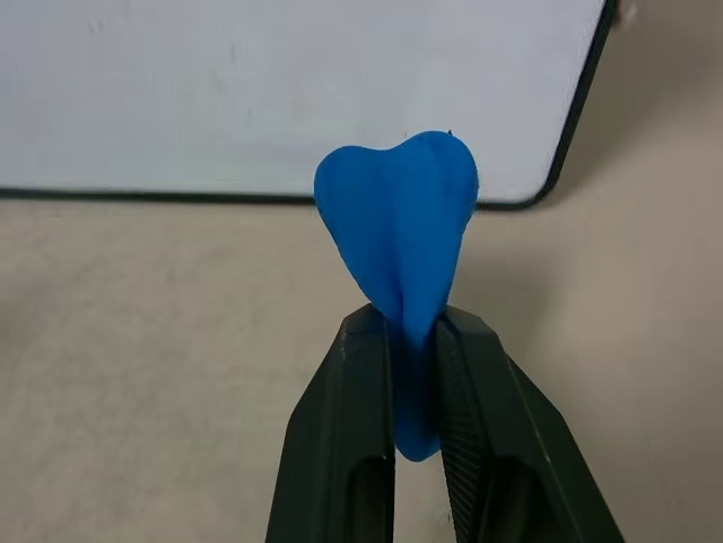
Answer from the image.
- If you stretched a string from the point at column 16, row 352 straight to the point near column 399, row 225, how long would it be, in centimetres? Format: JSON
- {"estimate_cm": 14.7}
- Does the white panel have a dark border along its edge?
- Yes, the white panel has a dark border along its edge.
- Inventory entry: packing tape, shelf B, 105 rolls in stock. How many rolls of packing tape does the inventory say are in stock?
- The inventory lists 105 rolls of packing tape in stock.
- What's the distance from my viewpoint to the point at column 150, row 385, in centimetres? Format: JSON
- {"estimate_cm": 15.0}
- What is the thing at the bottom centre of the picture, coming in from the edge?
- It is a dark two-fingered gripper.
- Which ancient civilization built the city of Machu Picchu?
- Machu Picchu was built by the Inca civilization.
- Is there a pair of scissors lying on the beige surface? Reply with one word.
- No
